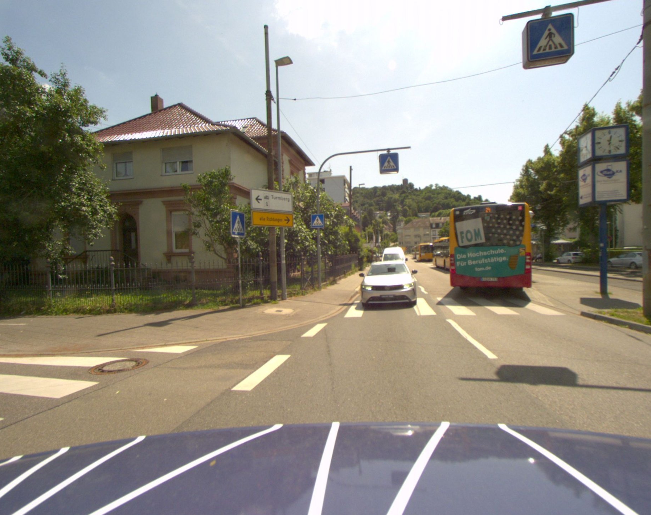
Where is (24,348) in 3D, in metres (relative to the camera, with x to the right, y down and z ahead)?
(-6.42, 1.96, 7.16)

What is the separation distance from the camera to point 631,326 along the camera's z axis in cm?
638

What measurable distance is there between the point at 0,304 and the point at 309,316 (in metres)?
10.5

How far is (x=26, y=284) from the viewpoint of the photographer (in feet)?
61.7

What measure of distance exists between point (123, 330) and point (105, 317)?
1864 mm

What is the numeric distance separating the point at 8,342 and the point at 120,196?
34.6 ft

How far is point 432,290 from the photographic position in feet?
48.6

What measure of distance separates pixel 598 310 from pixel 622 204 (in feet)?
13.3

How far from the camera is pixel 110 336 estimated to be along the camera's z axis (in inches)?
308

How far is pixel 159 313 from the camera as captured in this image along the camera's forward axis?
9.91m

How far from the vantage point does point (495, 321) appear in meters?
7.72

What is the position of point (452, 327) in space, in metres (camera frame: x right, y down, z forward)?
(2.94, 1.62, 7.35)

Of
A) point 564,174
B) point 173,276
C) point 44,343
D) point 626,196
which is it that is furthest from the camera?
point 564,174

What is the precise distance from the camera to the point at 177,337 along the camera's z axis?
7.63 metres

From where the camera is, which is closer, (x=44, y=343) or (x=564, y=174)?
(x=44, y=343)

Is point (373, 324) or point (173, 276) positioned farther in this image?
point (173, 276)

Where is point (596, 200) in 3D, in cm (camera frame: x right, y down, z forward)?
(872, -184, 1011)

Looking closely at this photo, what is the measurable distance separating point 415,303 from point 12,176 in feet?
43.4

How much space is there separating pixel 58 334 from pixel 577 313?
13082 millimetres

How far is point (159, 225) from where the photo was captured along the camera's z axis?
16.1 m

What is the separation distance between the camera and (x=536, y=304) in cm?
986

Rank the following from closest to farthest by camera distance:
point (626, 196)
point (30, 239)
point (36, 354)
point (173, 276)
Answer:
1. point (36, 354)
2. point (626, 196)
3. point (30, 239)
4. point (173, 276)

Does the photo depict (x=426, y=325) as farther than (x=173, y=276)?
No
